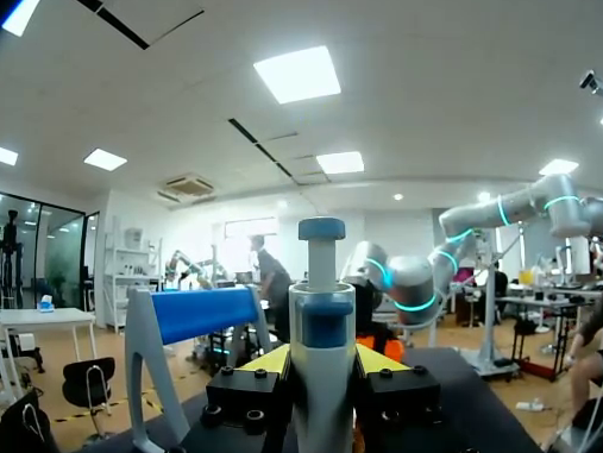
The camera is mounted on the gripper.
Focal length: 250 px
Input: Find the difference in distance from the camera, the surface at (x=240, y=220) versus the surface at (x=178, y=108). (in metres) Number only.
Output: 4.22
Input: How much farther from the camera is the surface at (x=418, y=98) than the pipette @ (x=324, y=383) (metres)? Number only.
Output: 1.92
Input: Please report the distance between the lens and the surface at (x=384, y=192). (in metres) Number only.
Output: 4.44
Input: Between the surface at (x=181, y=215) and the pipette @ (x=324, y=383), what's the distance (metres)? Number only.
Output: 6.13
Input: Give me the depth of the surface at (x=181, y=215). (in metres) Number only.
Output: 5.50
Input: Please identify which of the surface at (x=378, y=50) and the surface at (x=267, y=88) is nearest the camera.
Output: surface at (x=378, y=50)
